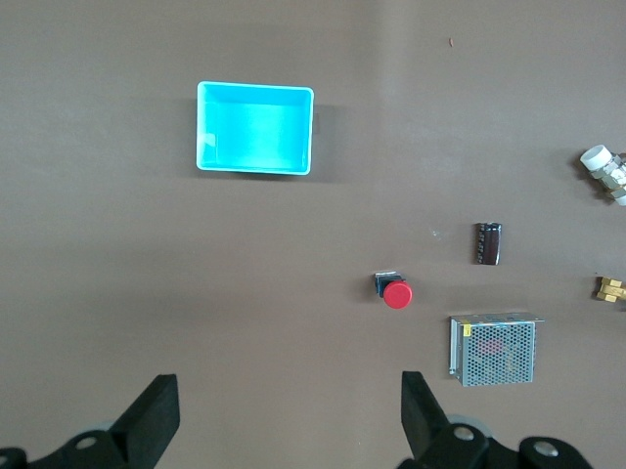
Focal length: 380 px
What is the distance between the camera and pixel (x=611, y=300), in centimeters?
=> 58.4 centimeters
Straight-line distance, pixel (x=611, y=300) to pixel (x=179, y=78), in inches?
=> 28.7 inches
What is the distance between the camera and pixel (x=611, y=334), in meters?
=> 0.609 meters
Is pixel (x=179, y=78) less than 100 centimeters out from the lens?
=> yes
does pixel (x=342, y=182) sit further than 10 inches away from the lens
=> yes
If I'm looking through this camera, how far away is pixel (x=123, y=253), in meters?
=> 0.559 meters
